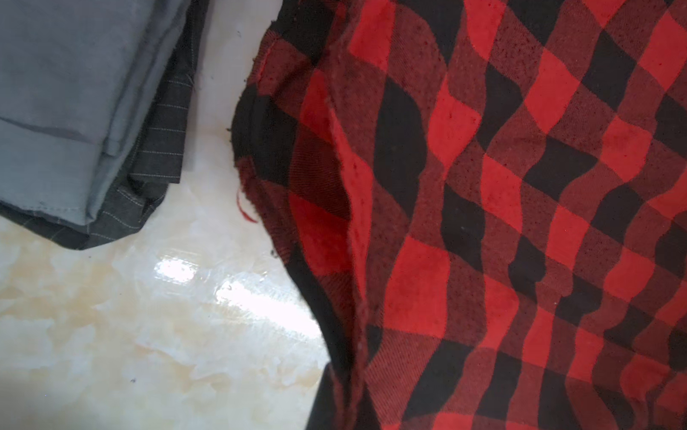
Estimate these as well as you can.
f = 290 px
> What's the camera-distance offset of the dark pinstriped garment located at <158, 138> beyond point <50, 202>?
about 2.3 cm
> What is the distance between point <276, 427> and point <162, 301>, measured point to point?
about 11.8 cm
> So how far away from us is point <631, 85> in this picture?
about 21.0 cm
